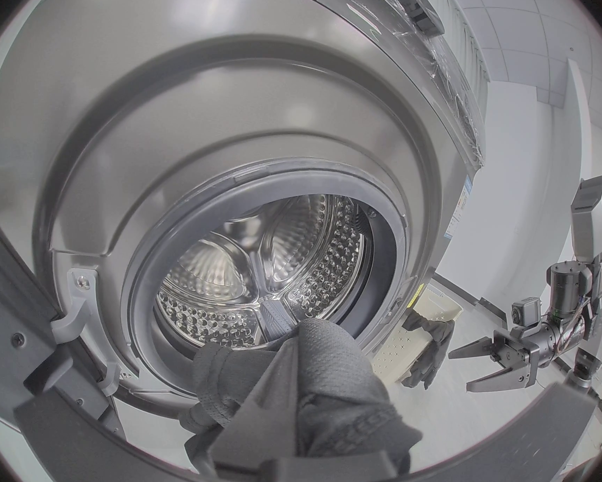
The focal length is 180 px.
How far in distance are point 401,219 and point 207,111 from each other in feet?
0.647

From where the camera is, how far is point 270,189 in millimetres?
105

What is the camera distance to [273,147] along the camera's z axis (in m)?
0.100

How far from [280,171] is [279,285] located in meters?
0.448

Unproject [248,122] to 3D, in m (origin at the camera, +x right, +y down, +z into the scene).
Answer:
(-0.029, -0.065, 0.088)

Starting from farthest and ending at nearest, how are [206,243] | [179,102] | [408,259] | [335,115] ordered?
[206,243] > [408,259] > [335,115] > [179,102]

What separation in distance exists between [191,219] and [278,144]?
0.066 m

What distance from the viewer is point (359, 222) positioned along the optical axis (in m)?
0.238

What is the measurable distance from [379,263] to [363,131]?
0.605 feet

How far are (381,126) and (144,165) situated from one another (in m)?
0.162

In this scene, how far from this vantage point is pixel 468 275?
1689mm

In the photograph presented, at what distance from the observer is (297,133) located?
103 millimetres

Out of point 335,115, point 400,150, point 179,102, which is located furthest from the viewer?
point 400,150

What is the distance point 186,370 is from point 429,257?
382 millimetres

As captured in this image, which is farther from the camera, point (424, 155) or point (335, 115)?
point (424, 155)

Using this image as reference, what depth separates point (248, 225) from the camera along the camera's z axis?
40.8cm

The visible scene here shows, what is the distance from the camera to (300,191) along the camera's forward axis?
0.376ft

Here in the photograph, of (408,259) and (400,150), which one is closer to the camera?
(400,150)

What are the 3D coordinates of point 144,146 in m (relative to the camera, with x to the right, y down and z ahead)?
(-0.079, -0.048, 0.068)

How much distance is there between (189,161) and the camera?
0.083 m

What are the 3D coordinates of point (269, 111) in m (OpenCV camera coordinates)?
(-0.018, -0.073, 0.089)

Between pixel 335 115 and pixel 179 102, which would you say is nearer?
pixel 179 102

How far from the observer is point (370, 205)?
0.152 meters
